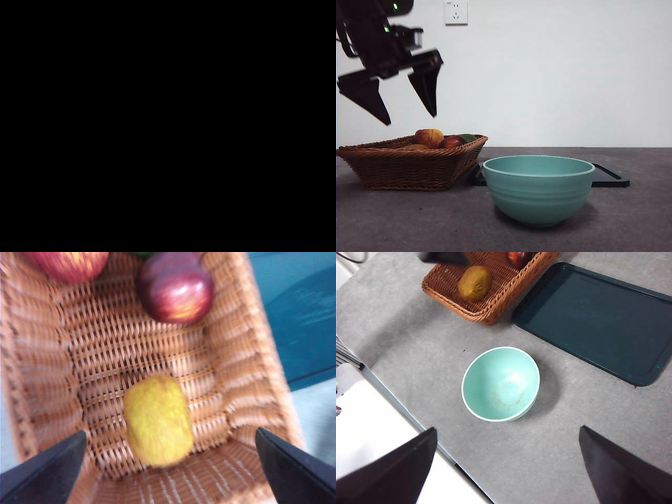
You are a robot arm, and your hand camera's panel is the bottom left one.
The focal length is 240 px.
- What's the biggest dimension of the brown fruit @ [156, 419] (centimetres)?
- Roughly 6.9 cm.
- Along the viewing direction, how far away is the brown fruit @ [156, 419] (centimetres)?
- Roughly 17.3 cm.
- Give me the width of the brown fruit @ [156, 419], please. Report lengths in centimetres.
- Roughly 4.9 cm.
